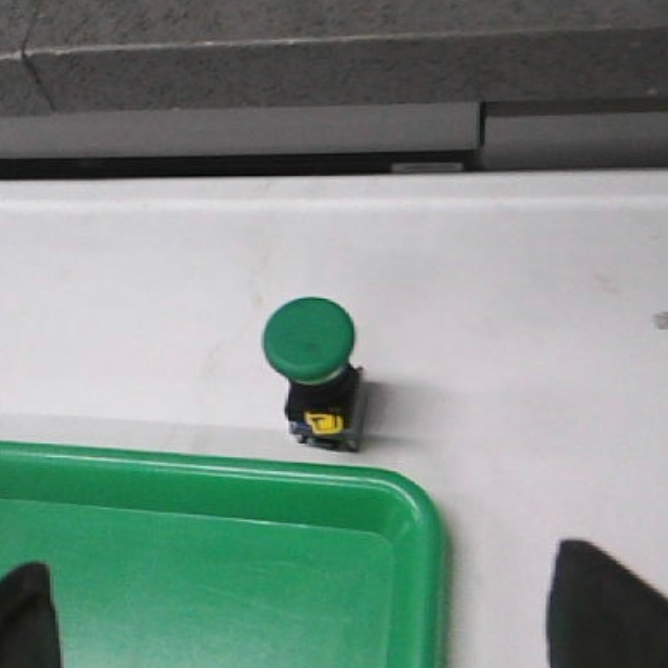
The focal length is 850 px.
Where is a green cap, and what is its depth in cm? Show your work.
Position in the image: (308, 334)
Edge pixels: (277, 371), (341, 307)
Apparent size = √((341 − 277)² + (371 − 307)²) = 91 px
Real size ≈ 3.7 cm
Distance from the camera = focal length × real size / apparent size = 850 × 3.7 / 91 = 34.6 cm
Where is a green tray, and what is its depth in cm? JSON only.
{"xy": [251, 606], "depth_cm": 36.8}
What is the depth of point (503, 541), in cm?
36.7
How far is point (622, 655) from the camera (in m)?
0.092
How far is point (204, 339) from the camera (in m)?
0.442
